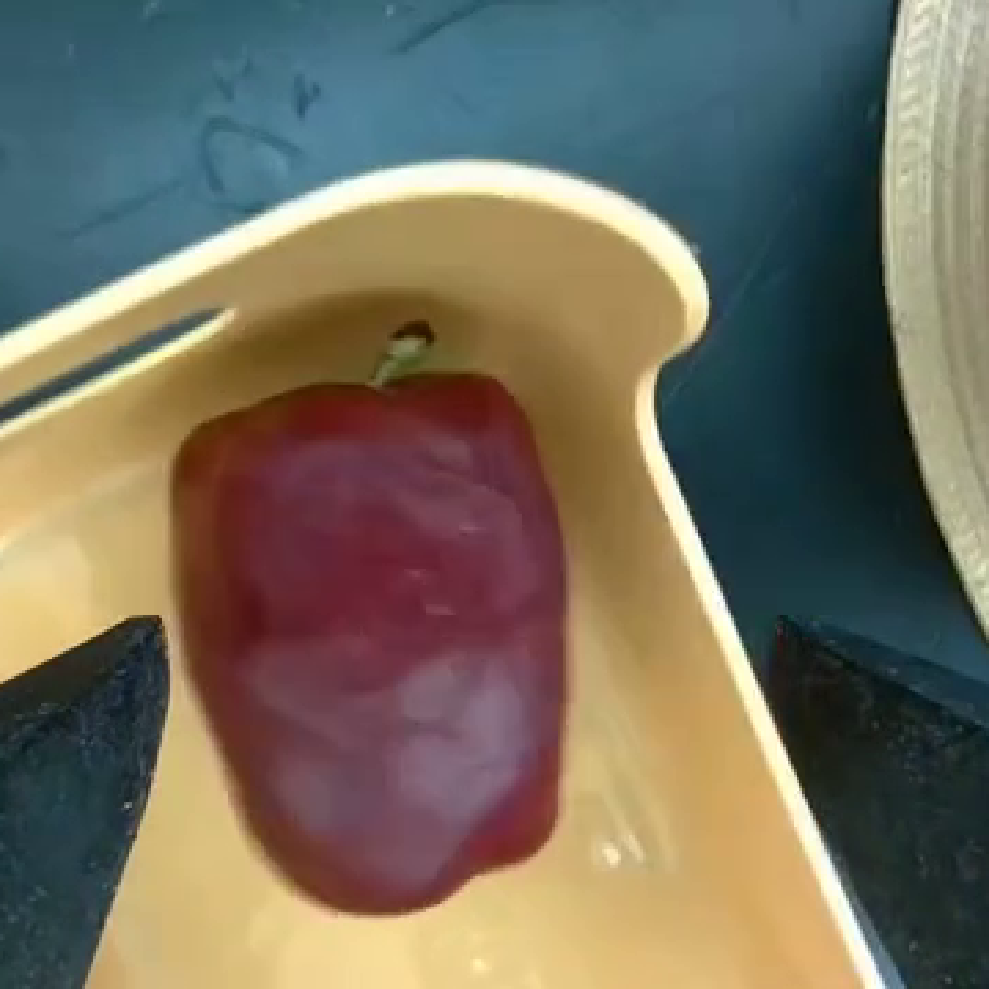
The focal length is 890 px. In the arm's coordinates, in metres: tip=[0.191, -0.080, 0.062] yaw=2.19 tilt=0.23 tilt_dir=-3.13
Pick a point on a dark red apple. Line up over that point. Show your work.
Dark red apple: at (377, 633)
Going straight down, the gripper lands at: (451, 625)
Gap right in the image ≈ -0.011 m
Gap up in the image ≈ -0.001 m
Image right, in the arm's axes = (cos(yaw), sin(yaw)) = (cos(2.19), sin(2.19)) = (-0.580, 0.814)
Image up, in the arm's axes = (-sin(yaw), cos(yaw)) = (-0.814, -0.580)
Move = gap right × image right + gap up × image up = -0.011 × (-0.580, 0.814) + (-0.001) × (-0.814, -0.580) = (0.007, -0.008) m
Goal = tip + move = (0.191, -0.080) + (0.007, -0.008) = (0.198, -0.088) m
Length of the move = √(0.007² + (-0.008)²) = 0.011 m
Lined up before moving (within 0.02 m)? 0.011 < 0.02, so yes
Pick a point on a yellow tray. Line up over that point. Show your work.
Yellow tray: at (657, 553)
Going straight down, the gripper lands at: (451, 625)
Gap right in the image ≈ 0.034 m
Gap up in the image ≈ 0.006 m
Image right, in the arm's axes = (cos(yaw), sin(yaw)) = (cos(2.19), sin(2.19)) = (-0.580, 0.814)
Image up, in the arm's axes = (-sin(yaw), cos(yaw)) = (-0.814, -0.580)
Move = gap right × image right + gap up × image up = 0.034 × (-0.580, 0.814) + 0.006 × (-0.814, -0.580) = (-0.025, 0.024) m
Goal = tip + move = (0.191, -0.080) + (-0.025, 0.024) = (0.166, -0.056) m
Length of the move = √((-0.025)² + 0.024²) = 0.035 m
Lined up before moving (within 0.02 m)? 0.035 ≥ 0.02, so no
